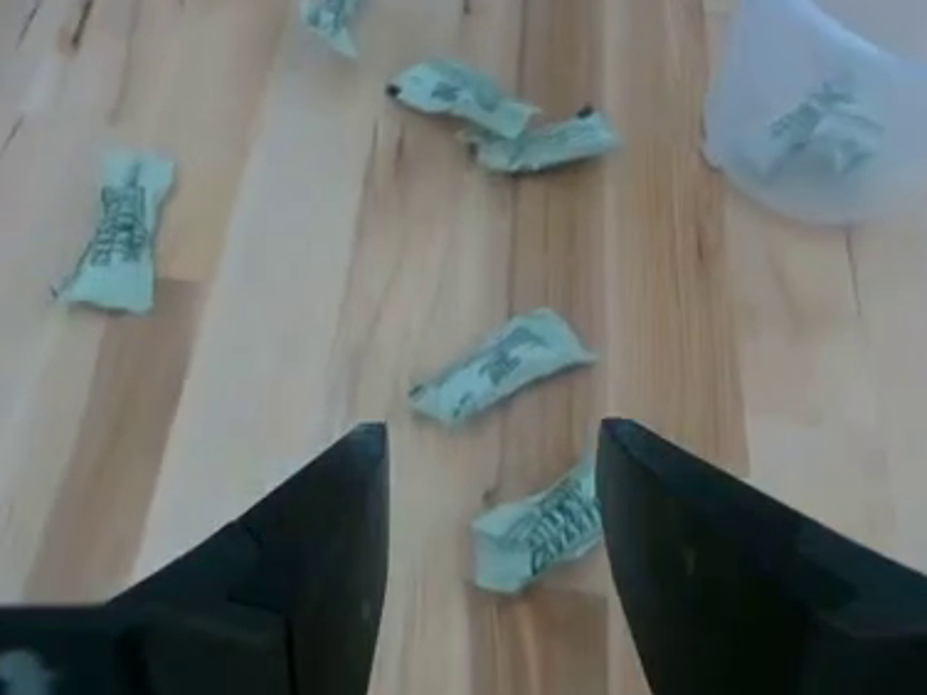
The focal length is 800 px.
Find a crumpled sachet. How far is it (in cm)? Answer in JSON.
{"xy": [536, 531], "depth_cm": 21.9}
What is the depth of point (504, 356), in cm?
24.6
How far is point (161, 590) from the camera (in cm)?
6.3
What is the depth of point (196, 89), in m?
0.304
